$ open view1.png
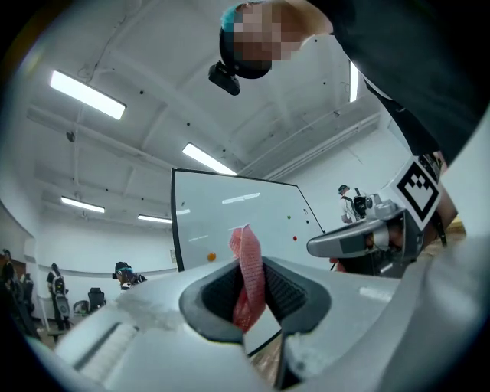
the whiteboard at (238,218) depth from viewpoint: 59 cm
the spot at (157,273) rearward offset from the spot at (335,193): 65 cm
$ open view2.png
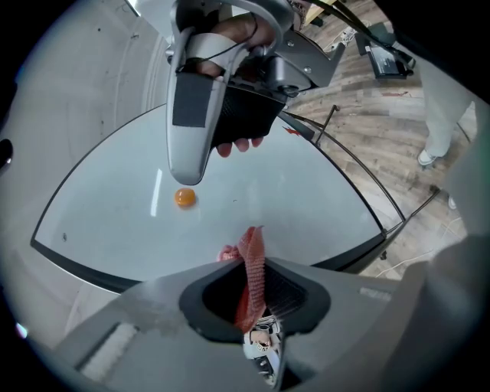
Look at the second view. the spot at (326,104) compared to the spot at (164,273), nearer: the spot at (164,273)
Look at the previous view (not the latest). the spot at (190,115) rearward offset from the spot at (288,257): 119 cm
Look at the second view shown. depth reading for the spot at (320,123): 109 cm
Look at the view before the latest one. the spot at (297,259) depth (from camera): 65 cm
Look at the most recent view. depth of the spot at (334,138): 90 cm
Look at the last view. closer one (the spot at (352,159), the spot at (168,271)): the spot at (168,271)
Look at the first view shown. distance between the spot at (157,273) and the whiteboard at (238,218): 451 cm
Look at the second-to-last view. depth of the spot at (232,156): 306 cm
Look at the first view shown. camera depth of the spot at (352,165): 217 cm
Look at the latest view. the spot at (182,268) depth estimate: 12 cm
